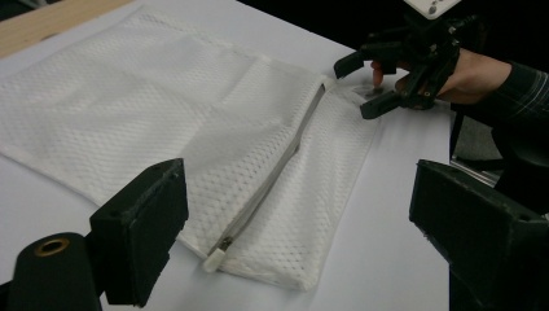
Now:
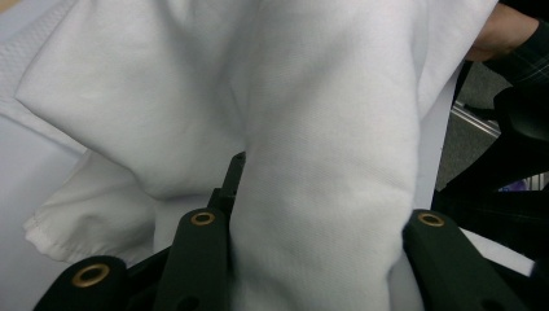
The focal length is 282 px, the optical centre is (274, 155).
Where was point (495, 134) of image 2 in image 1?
[491, 184]
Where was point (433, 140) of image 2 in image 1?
hidden
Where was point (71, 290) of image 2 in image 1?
on the gripper
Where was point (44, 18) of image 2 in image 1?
[47, 60]
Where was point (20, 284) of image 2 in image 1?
out of view
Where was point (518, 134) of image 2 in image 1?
[524, 163]
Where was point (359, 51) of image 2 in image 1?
out of view
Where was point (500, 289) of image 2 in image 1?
on the gripper
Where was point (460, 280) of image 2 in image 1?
on the gripper
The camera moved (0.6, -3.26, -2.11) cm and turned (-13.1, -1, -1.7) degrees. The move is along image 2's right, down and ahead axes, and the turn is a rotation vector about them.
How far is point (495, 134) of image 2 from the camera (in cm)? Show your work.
In image 1: (491, 184)
Lens distortion: small
Without the rotation = (491, 184) rotated by (13.1, 1, 1.7) degrees = (499, 126)
Shift in y = 126 - 134 = -8 px, too small to triangulate
Depth ≈ 135.1 cm
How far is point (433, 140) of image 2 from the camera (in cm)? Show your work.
In image 1: hidden, so can't triangulate
Depth ≈ 34.9 cm
